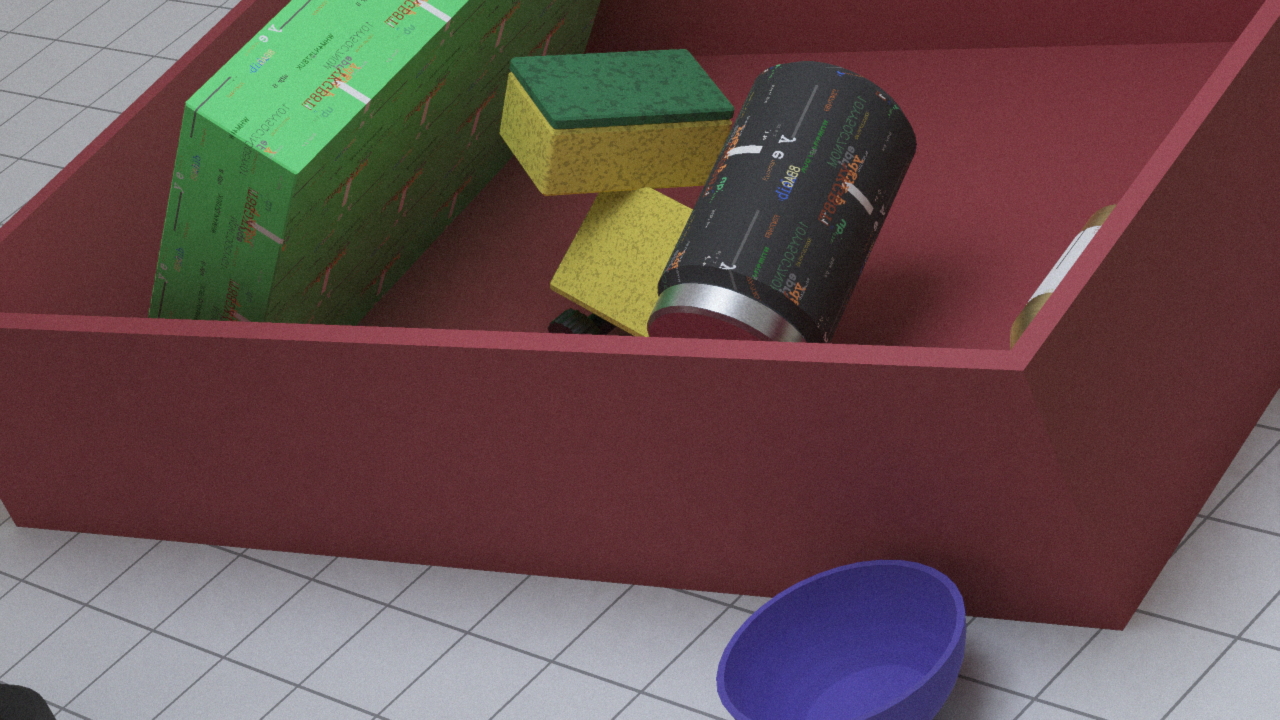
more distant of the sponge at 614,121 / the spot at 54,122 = the spot at 54,122
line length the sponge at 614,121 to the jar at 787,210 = 0.4 feet
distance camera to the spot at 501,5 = 5.2 feet
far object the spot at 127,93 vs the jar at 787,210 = the spot at 127,93
